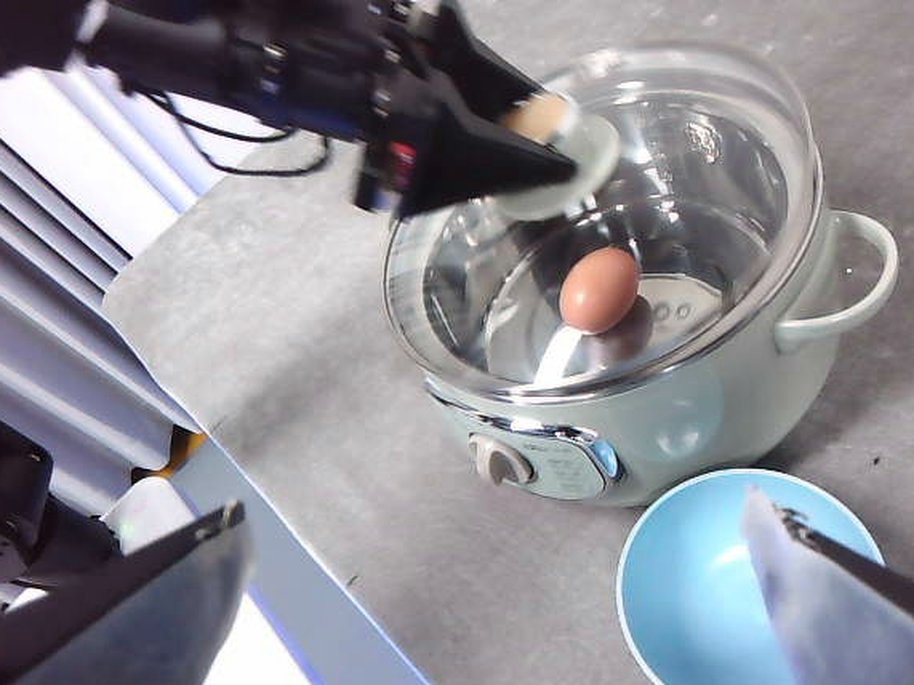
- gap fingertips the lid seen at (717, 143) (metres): 0.350
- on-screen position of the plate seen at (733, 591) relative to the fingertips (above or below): below
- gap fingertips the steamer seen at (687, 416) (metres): 0.231
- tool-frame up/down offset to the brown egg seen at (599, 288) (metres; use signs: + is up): -0.030
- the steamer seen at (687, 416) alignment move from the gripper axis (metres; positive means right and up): [0.088, -0.069]
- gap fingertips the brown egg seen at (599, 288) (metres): 0.309
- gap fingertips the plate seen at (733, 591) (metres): 0.287
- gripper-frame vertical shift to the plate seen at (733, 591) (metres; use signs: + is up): -0.168
